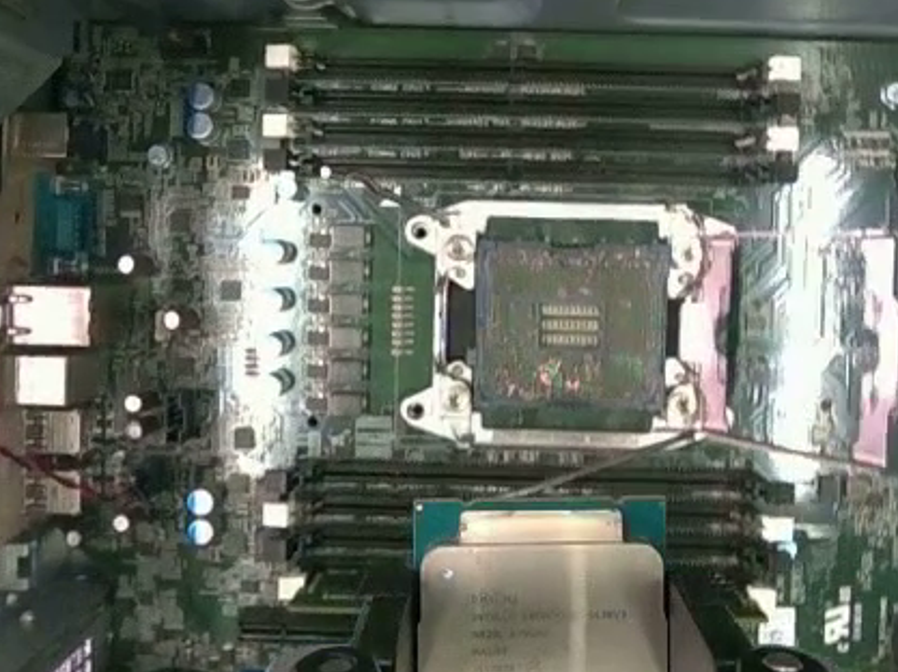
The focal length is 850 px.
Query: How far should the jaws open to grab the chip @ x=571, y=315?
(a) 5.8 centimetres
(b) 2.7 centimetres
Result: a
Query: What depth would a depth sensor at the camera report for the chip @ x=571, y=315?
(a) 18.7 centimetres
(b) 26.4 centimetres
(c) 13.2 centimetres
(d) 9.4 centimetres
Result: b
